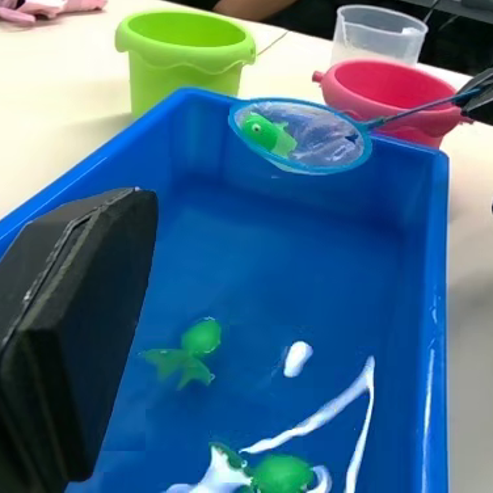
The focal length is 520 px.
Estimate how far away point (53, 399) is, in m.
0.061
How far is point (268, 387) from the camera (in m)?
0.243
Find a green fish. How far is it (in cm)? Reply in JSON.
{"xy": [265, 133], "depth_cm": 27.7}
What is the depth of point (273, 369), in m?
0.252
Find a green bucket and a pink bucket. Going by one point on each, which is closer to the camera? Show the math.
Green bucket: at (177, 47), depth: about 39.3 cm
Pink bucket: at (387, 83), depth: about 46.0 cm
Compare the depths: 39.3 < 46.0
Closer: green bucket
